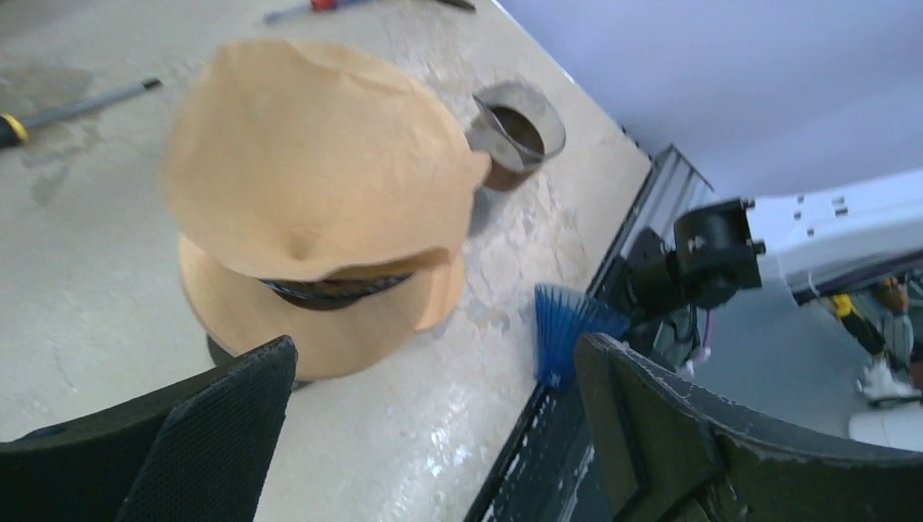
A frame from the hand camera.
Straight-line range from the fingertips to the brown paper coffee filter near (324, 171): 10.7cm.
